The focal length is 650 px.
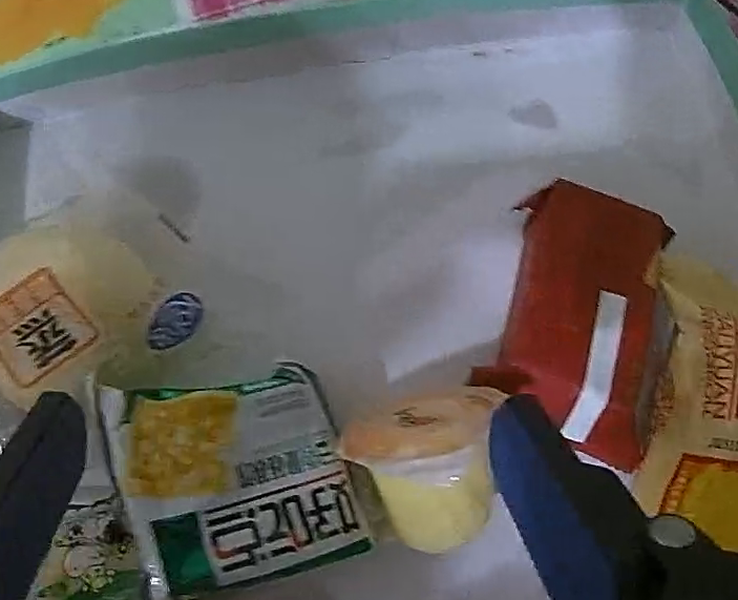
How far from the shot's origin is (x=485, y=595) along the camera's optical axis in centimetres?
18.2

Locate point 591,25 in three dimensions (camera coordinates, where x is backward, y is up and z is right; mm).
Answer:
(-221, 101, 88)

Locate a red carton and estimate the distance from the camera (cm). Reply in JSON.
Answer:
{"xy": [585, 315], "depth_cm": 17.7}

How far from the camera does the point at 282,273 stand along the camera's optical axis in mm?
203

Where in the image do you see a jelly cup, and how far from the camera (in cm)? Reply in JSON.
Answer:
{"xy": [427, 478], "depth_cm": 15.1}

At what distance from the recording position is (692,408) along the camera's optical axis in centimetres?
17.2

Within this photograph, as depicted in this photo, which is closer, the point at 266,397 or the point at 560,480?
the point at 560,480

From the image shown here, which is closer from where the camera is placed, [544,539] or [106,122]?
[544,539]

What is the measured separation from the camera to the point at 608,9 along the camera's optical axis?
0.707ft

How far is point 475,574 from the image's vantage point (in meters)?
0.183

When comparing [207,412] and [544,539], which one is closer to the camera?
[544,539]

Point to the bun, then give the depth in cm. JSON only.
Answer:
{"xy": [60, 310], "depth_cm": 15.0}

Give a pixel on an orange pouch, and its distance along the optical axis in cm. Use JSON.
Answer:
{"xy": [726, 410], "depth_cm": 15.8}

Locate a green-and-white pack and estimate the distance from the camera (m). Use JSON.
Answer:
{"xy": [259, 489], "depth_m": 0.156}

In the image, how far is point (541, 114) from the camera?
219 millimetres

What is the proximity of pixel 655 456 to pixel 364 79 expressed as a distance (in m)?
0.158

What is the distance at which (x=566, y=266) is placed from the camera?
0.591ft

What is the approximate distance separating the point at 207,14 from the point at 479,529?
0.663 feet

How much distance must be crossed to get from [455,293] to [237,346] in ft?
0.229

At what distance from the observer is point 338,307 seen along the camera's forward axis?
201 mm

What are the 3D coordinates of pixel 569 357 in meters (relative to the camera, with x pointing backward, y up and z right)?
(-0.174, -0.017, 0.056)

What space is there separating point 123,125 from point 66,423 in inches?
5.77
